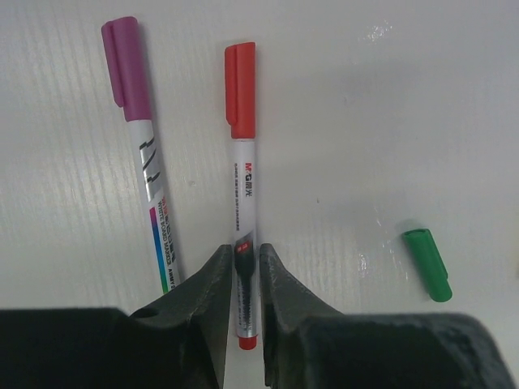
Suppose two grippers wait at opposite side edges of the image. Which one, right or left, has the shorter reach to the green cap near <420, 243>?
Right
Suppose the green cap near <420, 243> and the red cap near <240, 56> switched positions. On which side of the red cap near <240, 56> would the green cap near <420, 243> then be, right or left?
Left
To keep a tool well away from the red cap near <240, 56>, on which side of the purple cap near <122, 40> should it wait, right or left in the image?
Left
